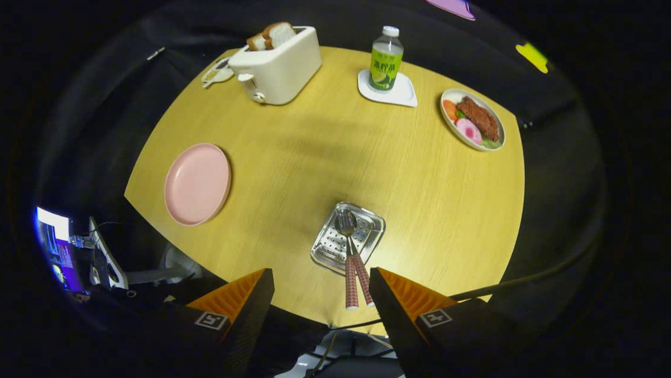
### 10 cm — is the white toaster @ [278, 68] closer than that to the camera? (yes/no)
No

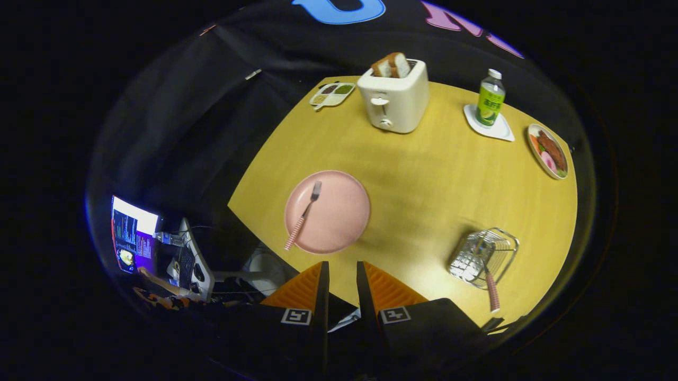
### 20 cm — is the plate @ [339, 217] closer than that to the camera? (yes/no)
No

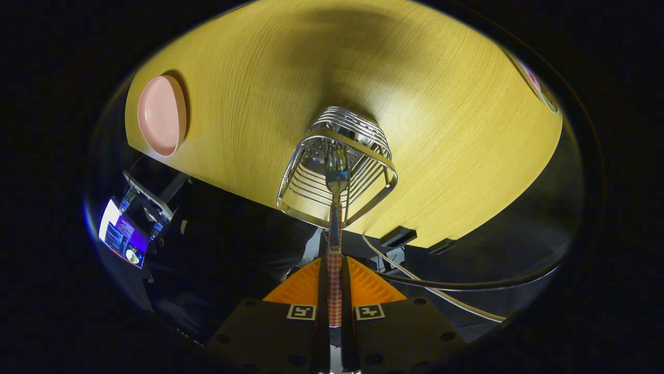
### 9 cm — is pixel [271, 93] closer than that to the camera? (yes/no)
No

